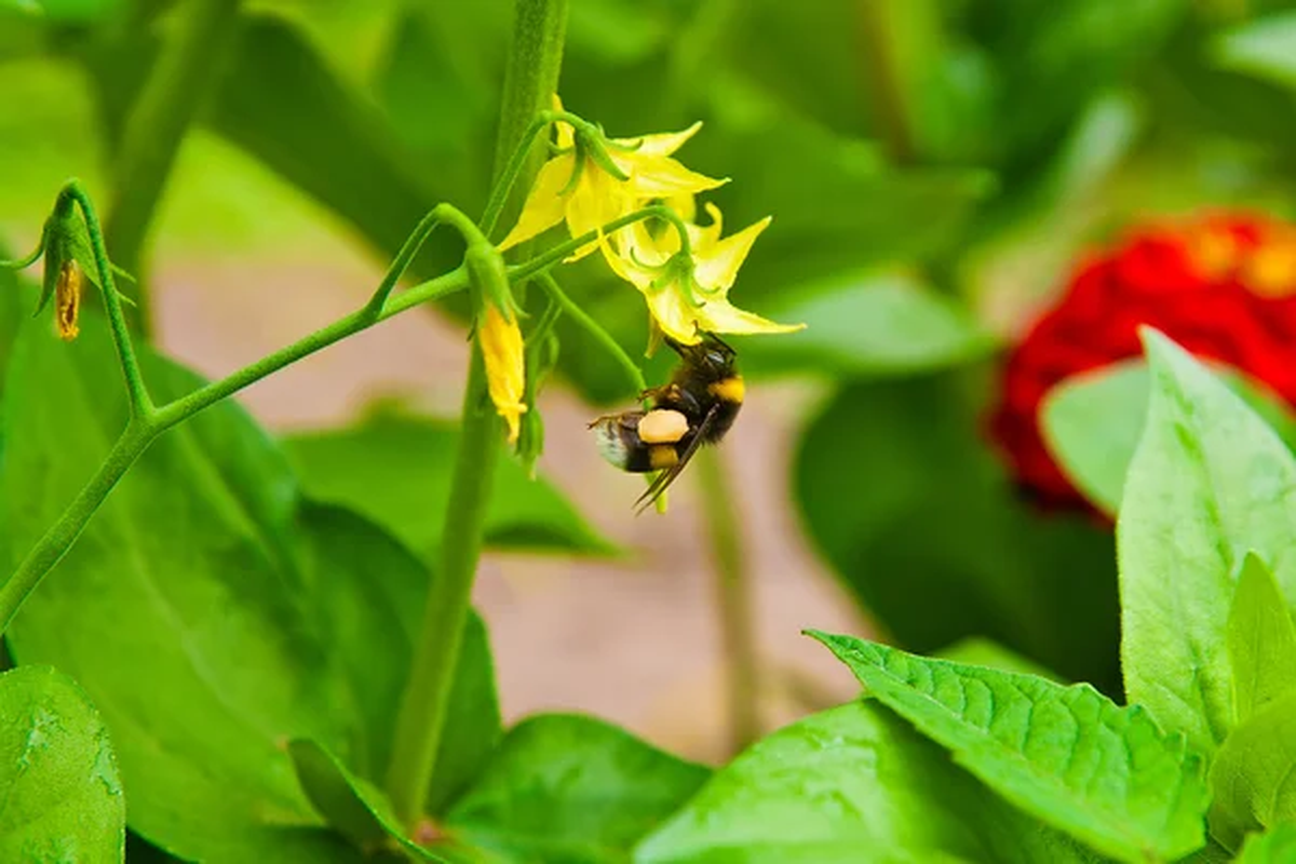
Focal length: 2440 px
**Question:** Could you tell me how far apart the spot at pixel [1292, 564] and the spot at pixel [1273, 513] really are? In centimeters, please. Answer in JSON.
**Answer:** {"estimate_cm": 0.5}

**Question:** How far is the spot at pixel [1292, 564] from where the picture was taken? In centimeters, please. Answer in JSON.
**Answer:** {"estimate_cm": 22.8}

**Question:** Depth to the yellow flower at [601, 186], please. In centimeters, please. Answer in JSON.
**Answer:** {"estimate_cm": 19.2}

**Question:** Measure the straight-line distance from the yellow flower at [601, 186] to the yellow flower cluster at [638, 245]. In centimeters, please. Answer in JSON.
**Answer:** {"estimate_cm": 0.6}

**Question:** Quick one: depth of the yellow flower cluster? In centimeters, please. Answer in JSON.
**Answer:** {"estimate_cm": 19.4}

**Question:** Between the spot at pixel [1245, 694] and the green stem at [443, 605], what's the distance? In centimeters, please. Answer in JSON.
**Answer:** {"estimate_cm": 7.0}

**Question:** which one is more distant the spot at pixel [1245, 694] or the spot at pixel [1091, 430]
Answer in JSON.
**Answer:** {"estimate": "spot at pixel [1091, 430]"}

